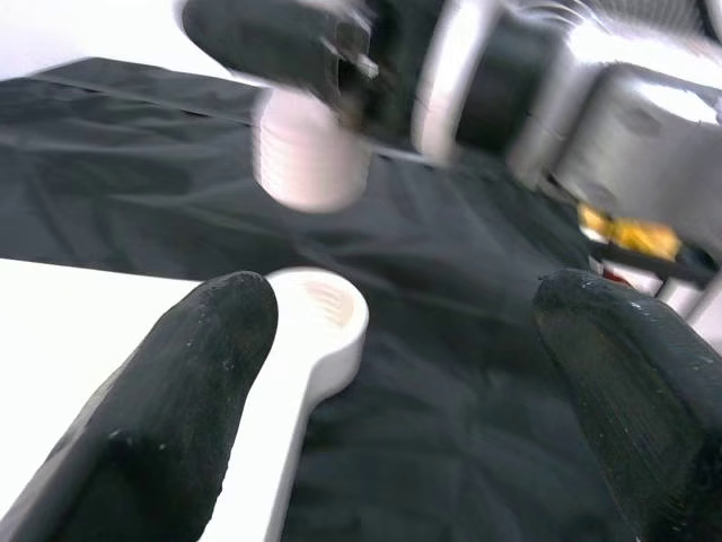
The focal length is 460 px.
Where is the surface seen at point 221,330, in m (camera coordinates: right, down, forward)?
(-0.023, 0.010, 0.073)

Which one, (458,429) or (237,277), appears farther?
(458,429)

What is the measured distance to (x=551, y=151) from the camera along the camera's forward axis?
128 mm

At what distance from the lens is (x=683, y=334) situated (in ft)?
0.23

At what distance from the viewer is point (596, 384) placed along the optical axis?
7.5 cm

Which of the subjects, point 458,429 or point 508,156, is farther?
point 458,429

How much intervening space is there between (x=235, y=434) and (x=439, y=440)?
0.17 metres

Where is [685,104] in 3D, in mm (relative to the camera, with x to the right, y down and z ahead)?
(77, -39, 107)

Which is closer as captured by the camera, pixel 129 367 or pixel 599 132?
pixel 129 367

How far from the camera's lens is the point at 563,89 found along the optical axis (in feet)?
0.39

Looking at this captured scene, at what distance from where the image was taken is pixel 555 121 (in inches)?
4.83

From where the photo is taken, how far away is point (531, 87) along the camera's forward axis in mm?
121

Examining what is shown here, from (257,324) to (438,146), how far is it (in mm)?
77

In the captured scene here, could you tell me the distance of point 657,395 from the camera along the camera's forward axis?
6.3 centimetres

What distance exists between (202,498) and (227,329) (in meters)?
0.03

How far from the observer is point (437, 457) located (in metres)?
0.22

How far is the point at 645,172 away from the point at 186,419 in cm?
11.9
